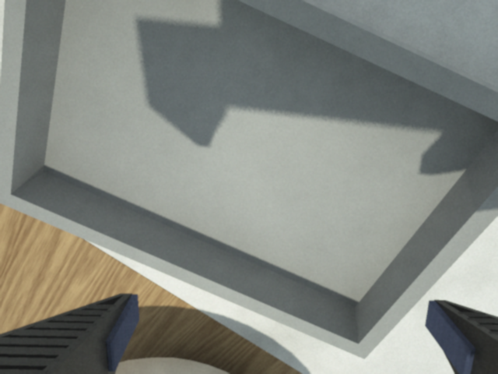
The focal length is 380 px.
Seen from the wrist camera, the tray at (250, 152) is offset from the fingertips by 1 centimeter left.
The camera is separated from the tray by 16 centimeters.
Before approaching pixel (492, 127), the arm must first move 8 centimeters right and 4 centimeters up.
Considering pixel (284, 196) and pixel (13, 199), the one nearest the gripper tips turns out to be pixel (284, 196).
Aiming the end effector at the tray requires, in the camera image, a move up.
